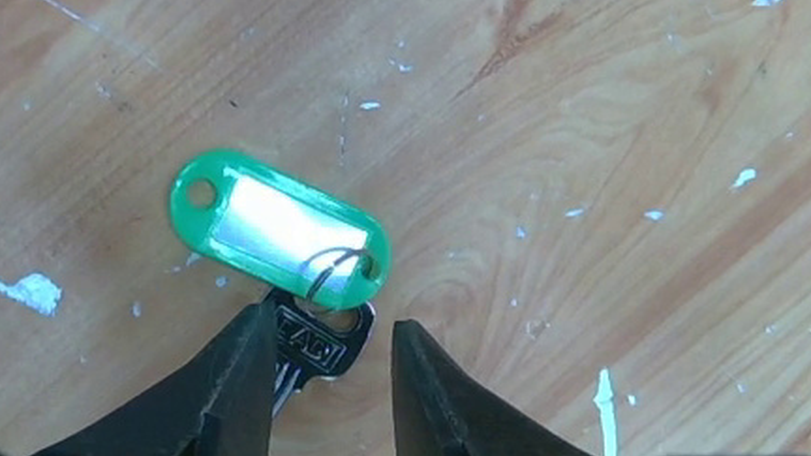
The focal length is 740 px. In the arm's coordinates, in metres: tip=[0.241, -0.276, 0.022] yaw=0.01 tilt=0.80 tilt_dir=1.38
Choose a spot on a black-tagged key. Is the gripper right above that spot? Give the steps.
Black-tagged key: pixel (310, 348)
Spot straight below the gripper: (319, 318)
Offset right in the image ≈ -0.001 m
Offset up in the image ≈ -0.007 m
Image right, in the arm's axes = (cos(yaw), sin(yaw)) = (cos(0.01), sin(0.01)) = (1.000, 0.010)
Image up, in the arm's axes = (-sin(yaw), cos(yaw)) = (-0.010, 1.000)
Move = offset right × image right + offset up × image up = -0.001 × (1.000, 0.010) + (-0.007) × (-0.010, 1.000) = (-0.001, -0.007) m
Target = tip + move = (0.241, -0.276) + (-0.001, -0.007) = (0.240, -0.283) m
Length of the move = √((-0.001)² + (-0.007)²) = 0.007 m
Lined up (within 0.02 m)? 0.007 < 0.02, so yes
